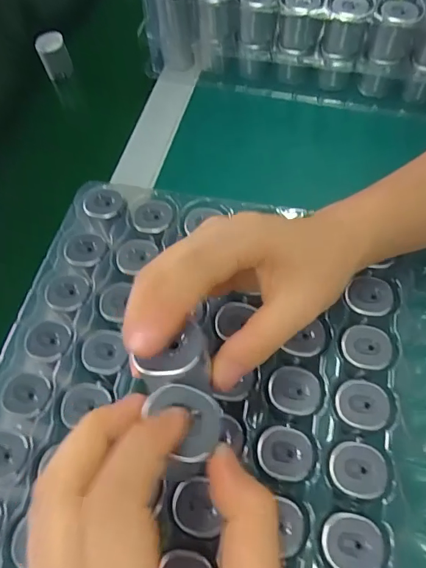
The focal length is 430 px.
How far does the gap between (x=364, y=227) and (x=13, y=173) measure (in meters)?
1.935

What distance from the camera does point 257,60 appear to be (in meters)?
0.400

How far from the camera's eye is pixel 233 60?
1.315 feet

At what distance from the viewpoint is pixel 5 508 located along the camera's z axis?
9.33 inches

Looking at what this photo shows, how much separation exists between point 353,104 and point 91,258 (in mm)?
288

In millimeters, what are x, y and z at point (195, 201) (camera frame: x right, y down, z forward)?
(-13, -61, 321)

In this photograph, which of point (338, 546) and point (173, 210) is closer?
point (338, 546)

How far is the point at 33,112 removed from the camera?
1.668 metres

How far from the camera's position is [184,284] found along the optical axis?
17.0 centimetres

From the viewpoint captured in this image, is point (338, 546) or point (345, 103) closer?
point (338, 546)

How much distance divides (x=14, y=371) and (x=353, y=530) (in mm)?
214

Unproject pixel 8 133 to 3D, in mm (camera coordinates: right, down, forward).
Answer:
(-818, -601, 1740)

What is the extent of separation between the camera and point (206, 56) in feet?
1.431

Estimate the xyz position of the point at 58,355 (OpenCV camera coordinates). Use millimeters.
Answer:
(-98, 45, 276)

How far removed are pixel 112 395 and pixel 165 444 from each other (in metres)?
0.134

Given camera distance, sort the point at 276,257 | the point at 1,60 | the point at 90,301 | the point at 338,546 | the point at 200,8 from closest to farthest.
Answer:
the point at 276,257 < the point at 338,546 < the point at 90,301 < the point at 200,8 < the point at 1,60

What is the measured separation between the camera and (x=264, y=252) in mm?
197

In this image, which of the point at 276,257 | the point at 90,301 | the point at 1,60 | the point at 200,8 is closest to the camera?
the point at 276,257

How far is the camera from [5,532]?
232mm

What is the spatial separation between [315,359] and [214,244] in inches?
4.48

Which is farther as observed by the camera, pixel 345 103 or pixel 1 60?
pixel 1 60

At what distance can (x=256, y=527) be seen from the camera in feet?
0.478

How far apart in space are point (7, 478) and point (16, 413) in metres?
0.035
